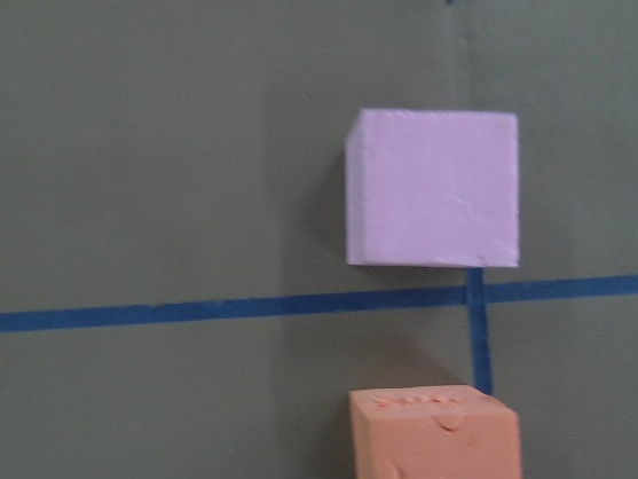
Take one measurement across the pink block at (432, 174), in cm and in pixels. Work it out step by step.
Physical size ≈ 6.1 cm
Opposite edges: (432, 111), (432, 266)
Size in pixels = 266 − 111 = 155 px
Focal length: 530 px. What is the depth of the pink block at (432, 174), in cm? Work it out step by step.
Depth = focal length × physical size ÷ size in pixels = 530 × 6.1 ÷ 155 = 20.9 cm
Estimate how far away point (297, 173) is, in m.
0.269
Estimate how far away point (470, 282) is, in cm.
27.2
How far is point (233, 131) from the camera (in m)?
0.267
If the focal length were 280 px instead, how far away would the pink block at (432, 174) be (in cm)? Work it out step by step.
Depth = focal length × physical size ÷ size in pixels = 280 × 6.1 ÷ 155 = 11.0 cm
